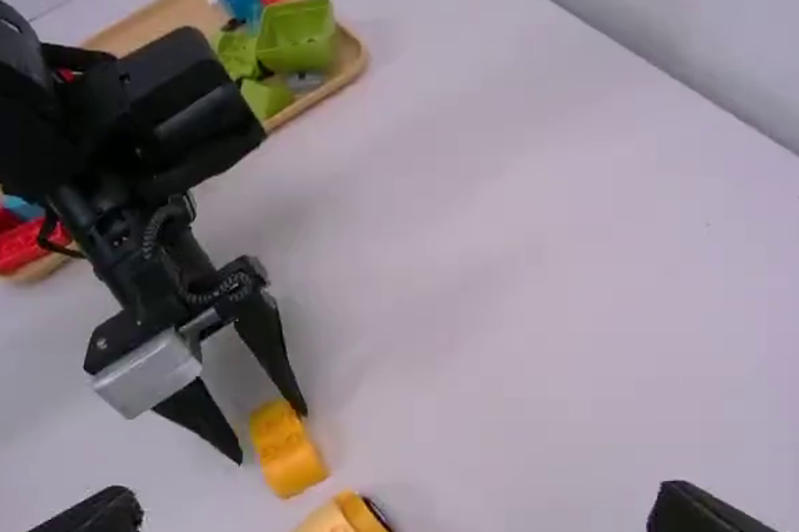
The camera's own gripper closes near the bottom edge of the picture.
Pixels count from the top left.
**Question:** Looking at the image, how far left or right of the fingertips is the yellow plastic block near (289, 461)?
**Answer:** 6.3 centimetres left

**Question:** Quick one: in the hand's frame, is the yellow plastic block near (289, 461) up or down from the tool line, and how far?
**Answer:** 14.3 centimetres down

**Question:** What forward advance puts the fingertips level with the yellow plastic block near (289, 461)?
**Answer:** 17.9 centimetres

